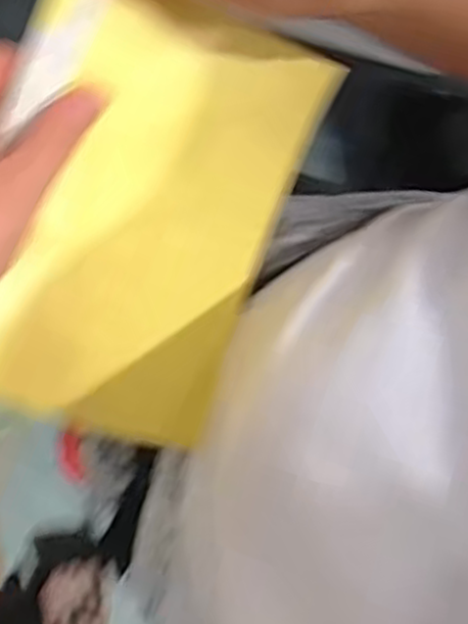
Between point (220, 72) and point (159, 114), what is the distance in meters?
0.04

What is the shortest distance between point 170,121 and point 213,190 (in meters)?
0.05

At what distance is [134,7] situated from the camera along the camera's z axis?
31.8 cm

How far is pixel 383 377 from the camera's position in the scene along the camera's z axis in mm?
264

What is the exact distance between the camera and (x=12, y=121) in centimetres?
30.7

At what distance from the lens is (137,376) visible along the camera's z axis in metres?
0.38

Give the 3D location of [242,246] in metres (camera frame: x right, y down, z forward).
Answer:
(0.004, -0.033, 0.399)

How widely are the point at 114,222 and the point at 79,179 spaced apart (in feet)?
0.09

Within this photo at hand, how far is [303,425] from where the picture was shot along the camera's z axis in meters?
0.26

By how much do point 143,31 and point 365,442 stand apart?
18.9 centimetres

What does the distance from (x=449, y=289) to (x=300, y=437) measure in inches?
3.28

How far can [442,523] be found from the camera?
0.22m

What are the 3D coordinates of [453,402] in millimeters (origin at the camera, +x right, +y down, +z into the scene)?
(62, 25, 249)

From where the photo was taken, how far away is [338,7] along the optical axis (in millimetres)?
333

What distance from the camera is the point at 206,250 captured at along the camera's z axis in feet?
1.26

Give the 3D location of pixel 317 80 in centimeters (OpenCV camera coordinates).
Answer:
(4.1, -11.3, 38.2)

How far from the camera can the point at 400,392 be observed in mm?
257
